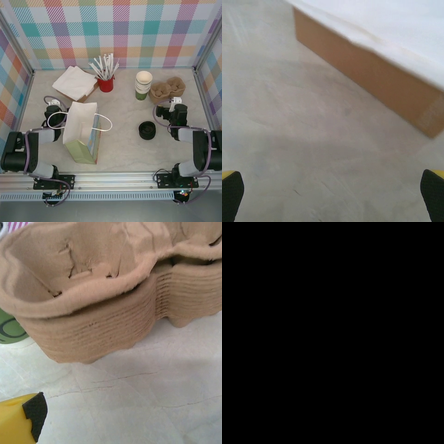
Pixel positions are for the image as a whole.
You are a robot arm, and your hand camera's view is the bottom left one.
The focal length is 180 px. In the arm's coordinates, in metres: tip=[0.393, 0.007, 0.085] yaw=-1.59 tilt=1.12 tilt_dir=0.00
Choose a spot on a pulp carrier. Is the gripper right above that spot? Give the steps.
Pulp carrier: at (125, 304)
Spot straight below the gripper: (140, 429)
Gap right in the image ≈ -0.005 m
Gap up in the image ≈ 0.054 m
Image right, in the arm's axes = (cos(yaw), sin(yaw)) = (cos(-1.59), sin(-1.59)) = (-0.019, -1.000)
Image up, in the arm's axes = (-sin(yaw), cos(yaw)) = (1.000, -0.019)
Move = gap right × image right + gap up × image up = -0.005 × (-0.019, -1.000) + 0.054 × (1.000, -0.019) = (0.054, 0.004) m
Goal = tip + move = (0.393, 0.007) + (0.054, 0.004) = (0.447, 0.011) m
Length of the move = √(0.054² + 0.004²) = 0.054 m
Lined up (within 0.02 m)? 0.054 ≥ 0.02, so no
